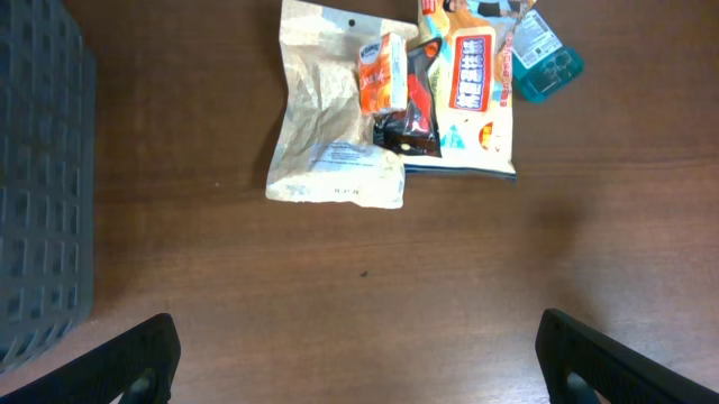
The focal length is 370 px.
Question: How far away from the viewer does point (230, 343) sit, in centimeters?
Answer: approx. 37.9 cm

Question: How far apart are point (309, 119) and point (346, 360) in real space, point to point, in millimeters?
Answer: approx. 265 mm

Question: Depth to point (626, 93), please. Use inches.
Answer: approx. 18.4 in

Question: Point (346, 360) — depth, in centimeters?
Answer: approx. 38.6 cm

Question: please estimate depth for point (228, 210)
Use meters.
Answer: approx. 0.400 m

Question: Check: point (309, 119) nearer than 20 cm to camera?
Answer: nope

